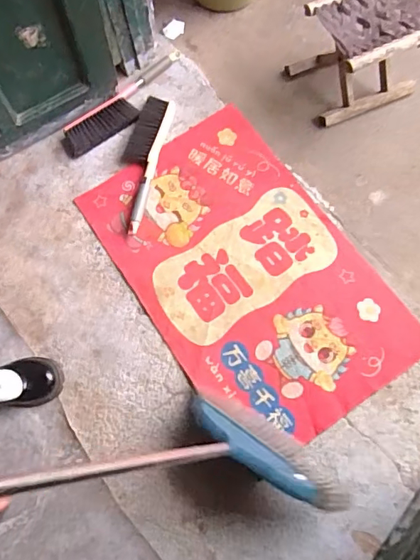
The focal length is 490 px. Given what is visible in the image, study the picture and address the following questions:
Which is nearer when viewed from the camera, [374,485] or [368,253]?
[374,485]

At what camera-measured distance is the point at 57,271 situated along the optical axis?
117.3cm

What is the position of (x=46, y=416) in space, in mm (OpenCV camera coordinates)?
(-363, 300, 1085)

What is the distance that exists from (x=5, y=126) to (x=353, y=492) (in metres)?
1.14

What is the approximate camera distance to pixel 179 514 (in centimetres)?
104.5

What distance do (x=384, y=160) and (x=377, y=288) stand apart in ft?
1.11

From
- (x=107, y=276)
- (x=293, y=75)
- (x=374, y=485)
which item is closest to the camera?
(x=374, y=485)

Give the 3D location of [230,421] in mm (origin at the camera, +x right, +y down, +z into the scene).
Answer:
(36, 266, 969)

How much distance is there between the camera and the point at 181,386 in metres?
1.11

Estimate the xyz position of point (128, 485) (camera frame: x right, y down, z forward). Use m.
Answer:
(-0.172, 0.426, 1.056)

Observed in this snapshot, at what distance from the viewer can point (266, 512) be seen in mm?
1042

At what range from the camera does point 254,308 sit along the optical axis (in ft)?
3.79

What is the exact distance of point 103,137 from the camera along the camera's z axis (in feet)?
4.14

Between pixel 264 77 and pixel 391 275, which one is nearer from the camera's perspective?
pixel 391 275

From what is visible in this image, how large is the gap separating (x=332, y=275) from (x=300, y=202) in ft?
0.64

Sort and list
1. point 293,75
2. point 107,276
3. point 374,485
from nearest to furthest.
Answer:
point 374,485
point 107,276
point 293,75

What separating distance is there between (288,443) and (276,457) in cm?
8.4

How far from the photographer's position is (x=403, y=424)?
1093 mm

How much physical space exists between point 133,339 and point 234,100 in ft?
2.32

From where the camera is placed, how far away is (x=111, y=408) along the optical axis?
109.5cm

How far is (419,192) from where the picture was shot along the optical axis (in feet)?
4.05

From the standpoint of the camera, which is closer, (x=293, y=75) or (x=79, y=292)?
(x=79, y=292)

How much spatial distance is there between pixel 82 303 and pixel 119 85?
2.009 feet
